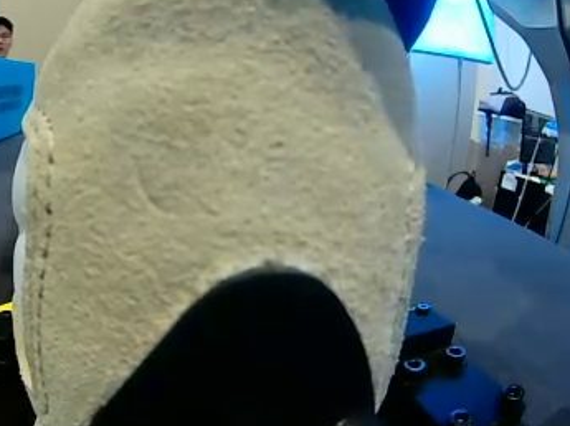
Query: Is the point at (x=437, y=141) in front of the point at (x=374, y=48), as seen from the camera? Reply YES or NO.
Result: NO
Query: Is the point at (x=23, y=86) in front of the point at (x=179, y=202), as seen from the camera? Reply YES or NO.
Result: NO
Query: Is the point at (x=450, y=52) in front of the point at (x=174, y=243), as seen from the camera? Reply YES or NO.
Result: NO
